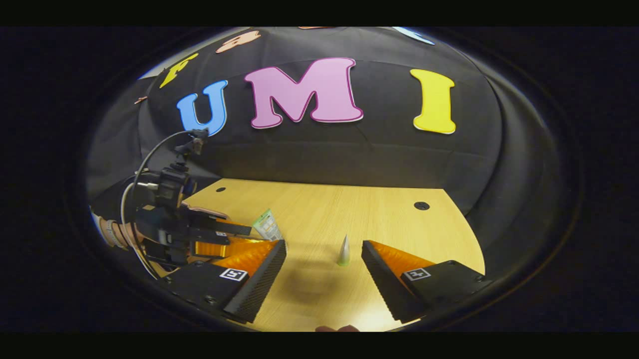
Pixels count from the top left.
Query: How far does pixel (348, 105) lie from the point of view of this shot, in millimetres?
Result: About 391 millimetres from the camera.
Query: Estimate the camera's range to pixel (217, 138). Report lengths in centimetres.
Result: I'd estimate 55.0 centimetres.
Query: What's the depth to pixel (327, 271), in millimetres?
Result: Its depth is about 275 millimetres.
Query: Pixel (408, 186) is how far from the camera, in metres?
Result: 0.558 metres from the camera.
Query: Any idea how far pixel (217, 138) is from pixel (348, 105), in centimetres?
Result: I'd say 60.1 centimetres.
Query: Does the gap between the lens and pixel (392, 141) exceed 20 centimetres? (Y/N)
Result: Y
